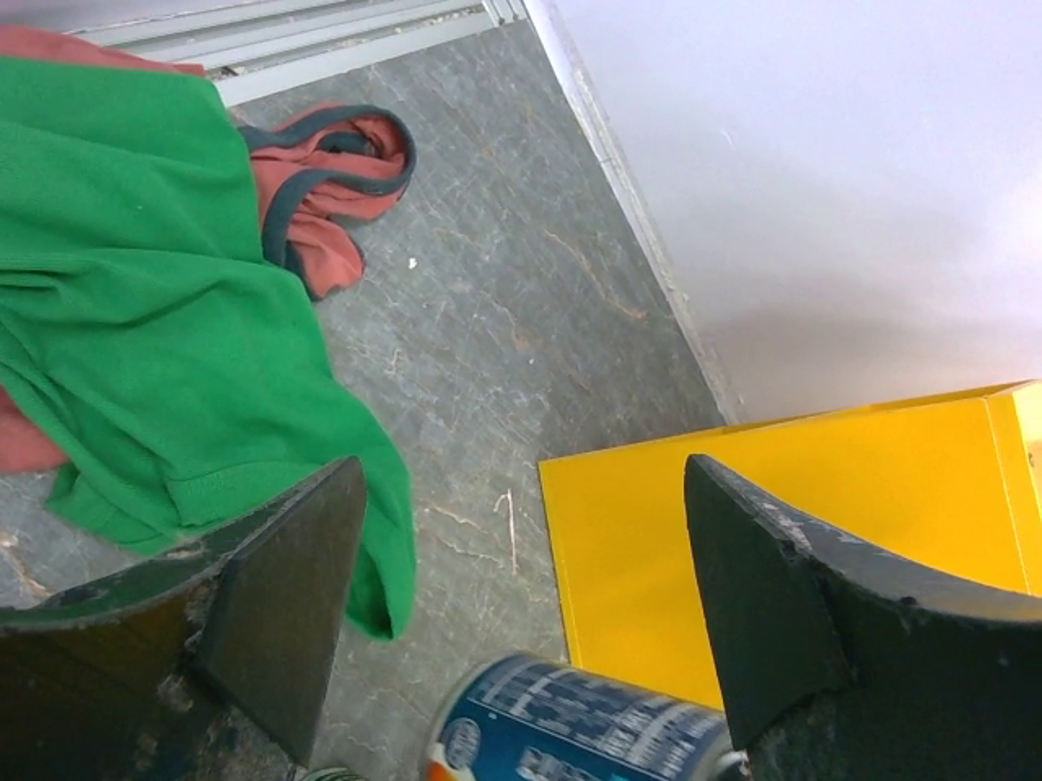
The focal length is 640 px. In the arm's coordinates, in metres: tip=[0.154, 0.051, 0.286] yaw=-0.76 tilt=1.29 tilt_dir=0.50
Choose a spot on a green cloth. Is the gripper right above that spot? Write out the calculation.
Green cloth: pixel (165, 353)
Going straight down, the gripper lands at: (167, 523)
Gap right in the picture ~ -0.014 m
Gap up in the picture ~ 0.082 m
Picture right, in the arm's axes = (cos(yaw), sin(yaw)) = (cos(-0.76), sin(-0.76)) = (0.725, -0.689)
Picture up, in the arm's axes = (-sin(yaw), cos(yaw)) = (0.689, 0.725)
Move = gap right * picture right + gap up * picture up = -0.014 * (0.725, -0.689) + 0.082 * (0.689, 0.725) = (0.046, 0.069) m
New position = tip + move = (0.154, 0.051) + (0.046, 0.069) = (0.200, 0.120) m
Distance to move = sqrt(0.046**2 + 0.069**2) = 0.083 m
Lined up (within 0.02 m)? 0.083 >= 0.02, so no
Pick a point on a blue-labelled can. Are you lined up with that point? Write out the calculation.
Blue-labelled can: pixel (529, 716)
Going straight down, the gripper lands at: (167, 523)
Gap right in the picture ~ 0.069 m
Gap up in the picture ~ -0.071 m
Picture right, in the arm's axes = (cos(yaw), sin(yaw)) = (cos(-0.76), sin(-0.76)) = (0.725, -0.689)
Picture up, in the arm's axes = (-sin(yaw), cos(yaw)) = (0.689, 0.725)
Move = gap right * picture right + gap up * picture up = 0.069 * (0.725, -0.689) + (-0.071) * (0.689, 0.725) = (0.001, -0.099) m
New position = tip + move = (0.154, 0.051) + (0.001, -0.099) = (0.155, -0.048) m
Distance to move = sqrt(0.001**2 + (-0.099)**2) = 0.099 m
Lined up (within 0.02 m)? 0.099 >= 0.02, so no
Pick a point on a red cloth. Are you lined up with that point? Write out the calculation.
Red cloth: pixel (331, 259)
Going straight down, the gripper lands at: (167, 523)
Gap right in the picture ~ 0.077 m
Gap up in the picture ~ 0.172 m
Picture right, in the arm's axes = (cos(yaw), sin(yaw)) = (cos(-0.76), sin(-0.76)) = (0.725, -0.689)
Picture up, in the arm's axes = (-sin(yaw), cos(yaw)) = (0.689, 0.725)
Move = gap right * picture right + gap up * picture up = 0.077 * (0.725, -0.689) + 0.172 * (0.689, 0.725) = (0.174, 0.072) m
New position = tip + move = (0.154, 0.051) + (0.174, 0.072) = (0.328, 0.123) m
Distance to move = sqrt(0.174**2 + 0.072**2) = 0.188 m
Lined up (within 0.02 m)? 0.188 >= 0.02, so no
